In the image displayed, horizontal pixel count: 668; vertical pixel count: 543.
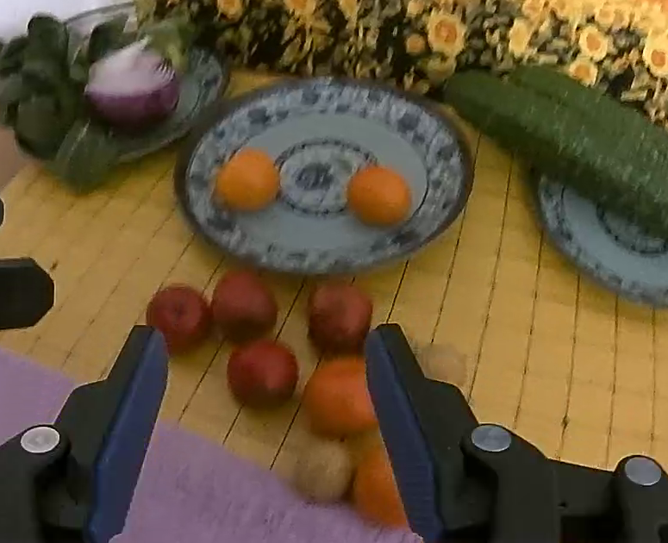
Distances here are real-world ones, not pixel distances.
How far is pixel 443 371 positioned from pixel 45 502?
6.97 inches

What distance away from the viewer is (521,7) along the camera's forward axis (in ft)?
0.989

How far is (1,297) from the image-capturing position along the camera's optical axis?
0.113 meters

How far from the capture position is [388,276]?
0.902ft

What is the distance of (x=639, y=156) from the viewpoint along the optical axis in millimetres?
253

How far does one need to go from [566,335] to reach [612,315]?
32mm

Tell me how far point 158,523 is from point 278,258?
5.62 inches

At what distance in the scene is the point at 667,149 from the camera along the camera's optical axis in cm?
25.7

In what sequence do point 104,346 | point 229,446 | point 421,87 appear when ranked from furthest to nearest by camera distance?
1. point 421,87
2. point 104,346
3. point 229,446

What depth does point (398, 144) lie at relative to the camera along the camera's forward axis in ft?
1.085

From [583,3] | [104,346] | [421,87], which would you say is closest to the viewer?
[104,346]

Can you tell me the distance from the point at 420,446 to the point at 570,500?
1.09 inches

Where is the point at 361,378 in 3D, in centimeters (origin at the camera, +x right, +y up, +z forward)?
(1.2, -4.3, 21.0)

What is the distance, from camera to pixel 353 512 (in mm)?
194

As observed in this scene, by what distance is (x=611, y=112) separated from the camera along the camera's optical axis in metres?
0.278

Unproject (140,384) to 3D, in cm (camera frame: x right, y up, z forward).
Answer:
(-3.7, -2.3, 9.8)

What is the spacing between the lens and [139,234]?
296 millimetres

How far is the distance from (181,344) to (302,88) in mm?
210

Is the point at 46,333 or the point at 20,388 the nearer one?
the point at 20,388

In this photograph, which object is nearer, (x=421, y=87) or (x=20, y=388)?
(x=20, y=388)

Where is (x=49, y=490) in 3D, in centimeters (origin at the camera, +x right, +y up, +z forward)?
(-4.3, -3.6, 6.9)

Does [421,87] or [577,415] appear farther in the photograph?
[421,87]

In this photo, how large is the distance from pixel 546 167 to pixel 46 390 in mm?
289
